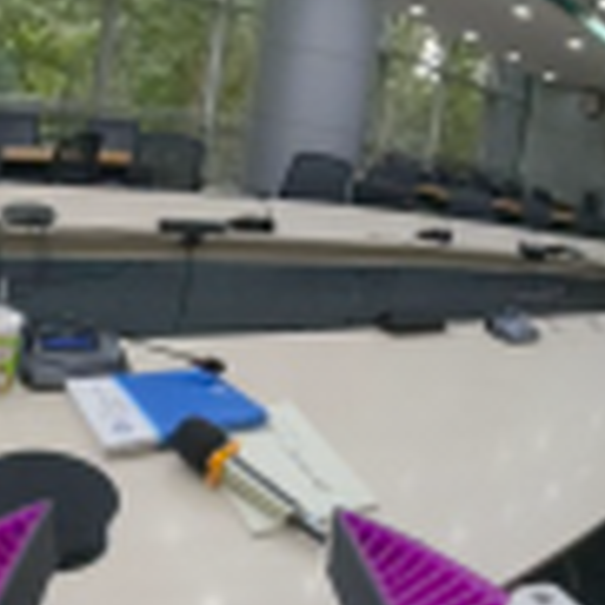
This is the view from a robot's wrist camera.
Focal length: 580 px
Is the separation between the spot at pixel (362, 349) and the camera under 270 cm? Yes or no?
yes

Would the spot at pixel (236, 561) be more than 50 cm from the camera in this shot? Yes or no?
yes

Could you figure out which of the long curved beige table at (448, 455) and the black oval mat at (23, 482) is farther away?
the long curved beige table

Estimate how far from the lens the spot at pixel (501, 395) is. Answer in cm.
roughly 133.3 cm

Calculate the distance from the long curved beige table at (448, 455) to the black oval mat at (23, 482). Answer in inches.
roughly 28.4 in

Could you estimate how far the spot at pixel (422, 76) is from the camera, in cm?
roughly 744.6 cm

